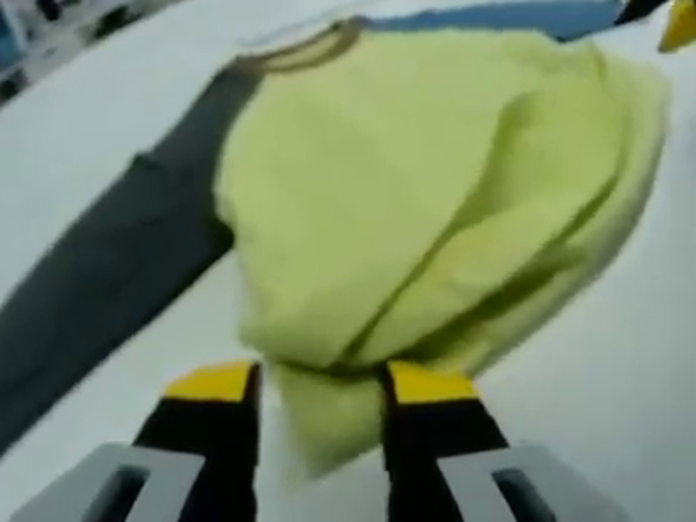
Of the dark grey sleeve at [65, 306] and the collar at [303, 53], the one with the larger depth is the collar.
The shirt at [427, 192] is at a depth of 15.9 cm.
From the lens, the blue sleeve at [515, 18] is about 31.9 cm away.
